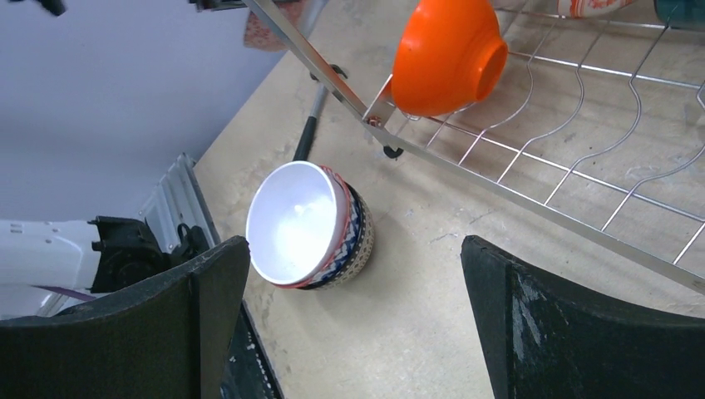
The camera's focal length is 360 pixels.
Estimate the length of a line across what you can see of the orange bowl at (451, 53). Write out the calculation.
Physical span: about 8.9 cm
Edge pixels: (395, 58), (505, 58)
Apparent span = 505 - 395 = 110 px
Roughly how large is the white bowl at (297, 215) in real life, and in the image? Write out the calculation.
Physical span: about 10.8 cm
Edge pixels: (258, 272), (327, 175)
Apparent span = sqrt((327 - 258)^2 + (272 - 175)^2) = 119 px
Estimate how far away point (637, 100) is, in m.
0.28
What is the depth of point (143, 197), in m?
0.69
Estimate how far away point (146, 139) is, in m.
0.63
